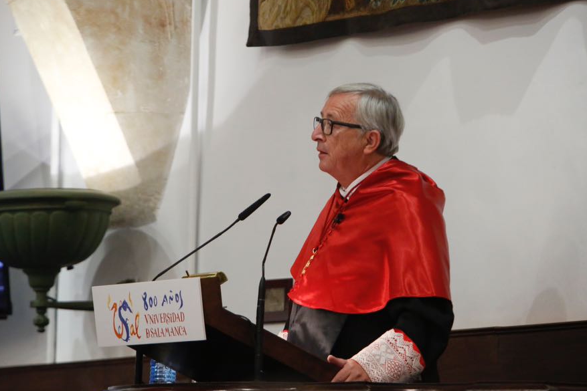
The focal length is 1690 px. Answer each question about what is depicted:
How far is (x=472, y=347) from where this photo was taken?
719cm

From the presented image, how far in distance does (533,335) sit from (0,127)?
13.1 ft

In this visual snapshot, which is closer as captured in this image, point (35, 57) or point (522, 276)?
point (522, 276)

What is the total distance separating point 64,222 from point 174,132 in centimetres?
97

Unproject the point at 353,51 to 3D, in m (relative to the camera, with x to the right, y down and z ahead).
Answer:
(0.30, -0.72, 8.52)

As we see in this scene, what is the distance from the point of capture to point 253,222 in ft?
29.3

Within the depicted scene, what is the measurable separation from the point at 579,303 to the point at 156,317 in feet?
9.94

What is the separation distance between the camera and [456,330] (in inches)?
287

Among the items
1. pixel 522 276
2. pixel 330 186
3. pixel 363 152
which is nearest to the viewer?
pixel 363 152

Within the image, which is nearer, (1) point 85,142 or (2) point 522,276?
(2) point 522,276

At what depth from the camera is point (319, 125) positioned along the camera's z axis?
20.0 ft

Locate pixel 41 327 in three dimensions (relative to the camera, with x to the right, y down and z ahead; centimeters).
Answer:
(-138, 73, 927)

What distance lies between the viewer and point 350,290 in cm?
546

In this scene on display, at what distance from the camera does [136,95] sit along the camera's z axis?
9.02m

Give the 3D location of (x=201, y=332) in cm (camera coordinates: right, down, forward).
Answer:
(-22, 33, 406)

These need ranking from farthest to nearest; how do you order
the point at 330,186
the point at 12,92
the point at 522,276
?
the point at 12,92
the point at 330,186
the point at 522,276

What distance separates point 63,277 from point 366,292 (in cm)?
483

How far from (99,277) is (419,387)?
6.34 m

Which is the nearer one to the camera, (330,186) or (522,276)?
(522,276)

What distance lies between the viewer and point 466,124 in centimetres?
770

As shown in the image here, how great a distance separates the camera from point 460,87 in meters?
7.78

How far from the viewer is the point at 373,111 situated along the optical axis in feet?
19.7

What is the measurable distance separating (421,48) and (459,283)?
123 centimetres
